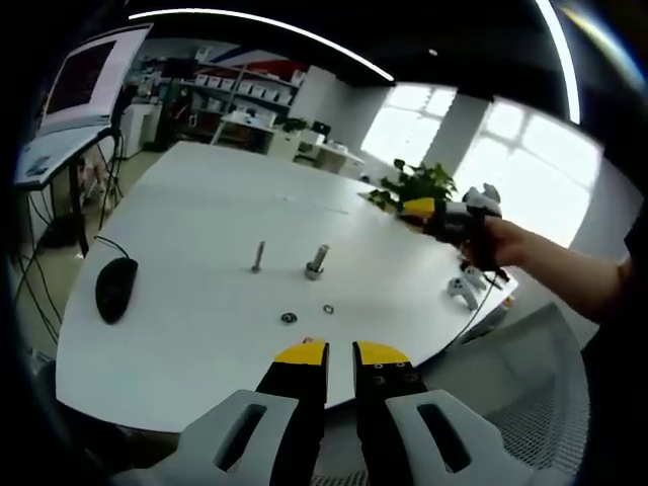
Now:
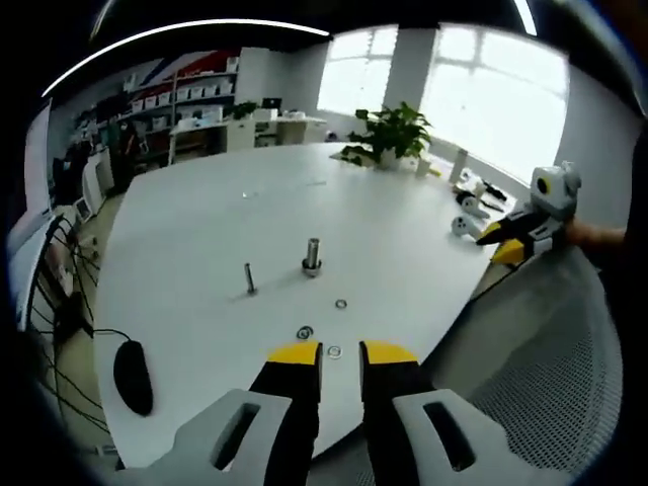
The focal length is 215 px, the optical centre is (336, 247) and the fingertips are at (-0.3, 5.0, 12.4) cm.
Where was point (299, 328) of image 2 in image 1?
[284, 312]
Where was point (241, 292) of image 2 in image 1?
[245, 266]
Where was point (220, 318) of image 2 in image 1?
[218, 279]
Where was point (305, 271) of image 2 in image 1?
[307, 272]
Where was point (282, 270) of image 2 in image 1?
[287, 265]
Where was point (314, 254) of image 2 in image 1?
[320, 259]
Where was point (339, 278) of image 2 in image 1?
[334, 289]
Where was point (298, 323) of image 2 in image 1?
[285, 309]
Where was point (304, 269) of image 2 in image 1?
[306, 270]
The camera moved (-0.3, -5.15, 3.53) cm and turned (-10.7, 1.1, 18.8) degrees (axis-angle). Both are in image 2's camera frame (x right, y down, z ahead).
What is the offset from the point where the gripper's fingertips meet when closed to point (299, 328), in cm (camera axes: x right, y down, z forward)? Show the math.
In image 1: (284, 312)
Lens distortion: small
With the camera's turn undone = (284, 312) rotated by (10.7, -1.1, -18.8) degrees = (298, 284)
Shift in y = 284 − 328 = -44 px
Pixels from centre = 284 − 247 = 37 px
Depth = (focal length × move down − pixels from centre × move ahead) ÷ shift = (215 × (-5.15) − 37 × 3.53) ÷ (-44) = (-1107.25 − 130.61) ÷ (-44) = -1237.86 ÷ (-44) = 28.1 cm
Right of the camera ≈ -5.2 cm
Down from the camera ≈ 11.3 cm
Offset = (right, down, depth) − fingertips = (-5.2, 11.3, 28.1) − (-0.3, 5.0, 12.4) = (-4.9, 6.3, 15.7) cm
Between the fingers? no
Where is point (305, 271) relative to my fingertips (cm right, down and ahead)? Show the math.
In image 1: (307, 272)
Lens distortion: small
With the camera's turn undone = (307, 272) rotated by (10.7, -1.1, -18.8) degrees = (306, 241)
Shift in y = 241 − 271 = -30 px
Pixels from centre = 241 − 247 = -6 px
Depth = (focal length × move down − pixels from centre × move ahead) ÷ shift = (215 × (-5.15) − (-6) × 3.53) ÷ (-30) = (-1107.25 − (-21.18)) ÷ (-30) = -1086.07 ÷ (-30) = 36.2 cm
Right of the camera ≈ -5.4 cm
Down from the camera ≈ 4.2 cm
Offset = (right, down, depth) − fingertips = (-5.4, 4.2, 36.2) − (-0.3, 5.0, 12.4) = (-5.1, -0.8, 23.8) cm
Between the fingers? no
